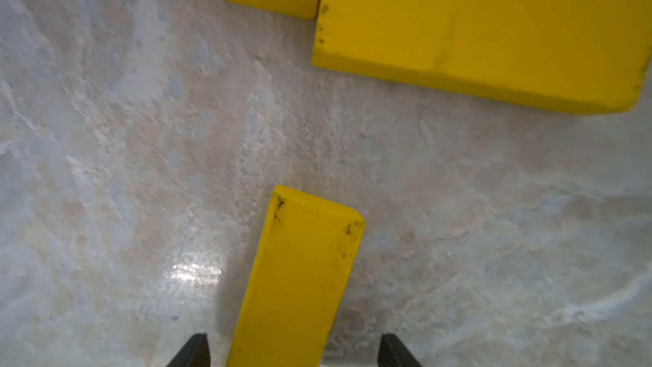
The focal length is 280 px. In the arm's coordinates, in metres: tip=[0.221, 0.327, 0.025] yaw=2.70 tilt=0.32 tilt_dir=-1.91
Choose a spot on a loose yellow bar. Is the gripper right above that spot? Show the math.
Loose yellow bar: at (295, 285)
Spot straight below the gripper: (299, 349)
Error right in the picture ≈ -0.001 m
Error up in the picture ≈ 0.024 m
Picture right, in the arm's axes = (cos(yaw), sin(yaw)) = (cos(2.70), sin(2.70)) = (-0.904, 0.427)
Picture up, in the arm's axes = (-sin(yaw), cos(yaw)) = (-0.427, -0.904)
Move = error right × picture right + error up × picture up = -0.001 × (-0.904, 0.427) + 0.024 × (-0.427, -0.904) = (-0.009, -0.022) m
New position = tip + move = (0.221, 0.327) + (-0.009, -0.022) = (0.212, 0.305) m
Distance to move = √((-0.009)² + (-0.022)²) = 0.024 m
Lined up (within 0.02 m)? 0.024 ≥ 0.02, so no
